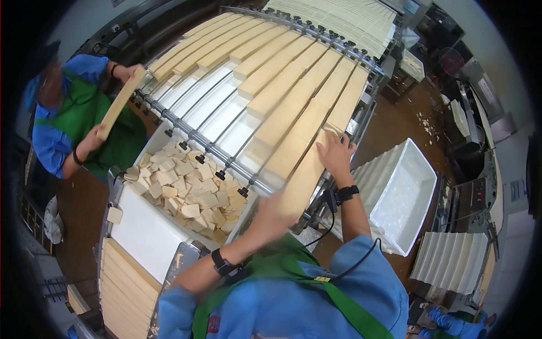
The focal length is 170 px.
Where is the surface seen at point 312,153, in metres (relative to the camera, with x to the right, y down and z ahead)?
(0.114, -0.070, 0.555)

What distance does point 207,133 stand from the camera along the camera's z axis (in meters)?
0.602

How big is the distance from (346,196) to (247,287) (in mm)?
343

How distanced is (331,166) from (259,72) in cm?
49.9

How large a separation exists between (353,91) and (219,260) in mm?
791

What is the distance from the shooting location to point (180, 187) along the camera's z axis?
2.456 ft

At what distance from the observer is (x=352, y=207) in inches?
16.34

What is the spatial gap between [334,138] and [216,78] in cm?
57.0

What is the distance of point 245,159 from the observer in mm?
594

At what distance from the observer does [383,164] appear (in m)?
1.066

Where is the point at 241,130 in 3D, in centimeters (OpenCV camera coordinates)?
(-12.9, -16.3, 60.5)

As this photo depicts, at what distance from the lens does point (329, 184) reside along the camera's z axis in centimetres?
61.6

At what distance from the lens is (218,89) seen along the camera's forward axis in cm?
66.5

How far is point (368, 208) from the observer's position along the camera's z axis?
823 millimetres

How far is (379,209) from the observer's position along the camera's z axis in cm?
92.0

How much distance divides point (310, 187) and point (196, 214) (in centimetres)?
51.2

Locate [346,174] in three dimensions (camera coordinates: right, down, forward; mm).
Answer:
(203, -4, 480)

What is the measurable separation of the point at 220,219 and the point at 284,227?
499 millimetres
